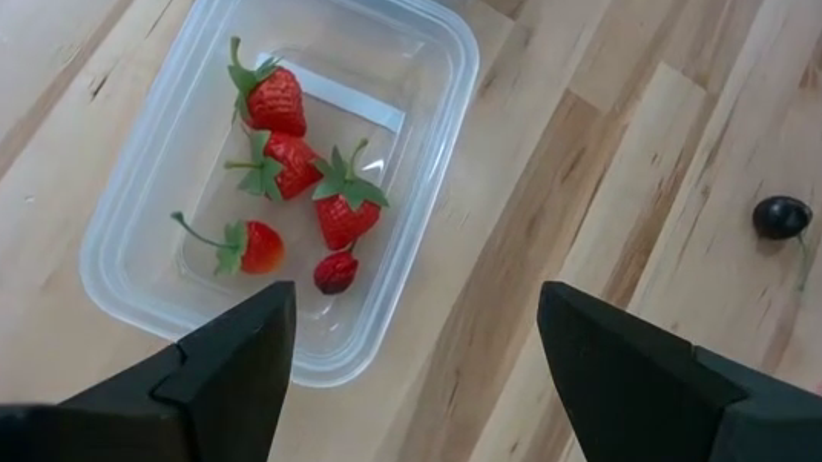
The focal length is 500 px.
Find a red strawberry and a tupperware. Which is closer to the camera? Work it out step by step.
Red strawberry: at (272, 95), depth ≈ 22.8 cm
Tupperware: at (376, 48), depth ≈ 27.3 cm
Comparison: 22.8 < 27.3
Answer: red strawberry
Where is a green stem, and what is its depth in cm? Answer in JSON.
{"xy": [175, 215], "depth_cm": 24.2}
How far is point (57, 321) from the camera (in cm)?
23.1
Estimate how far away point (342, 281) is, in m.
0.24
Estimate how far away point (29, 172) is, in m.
0.24
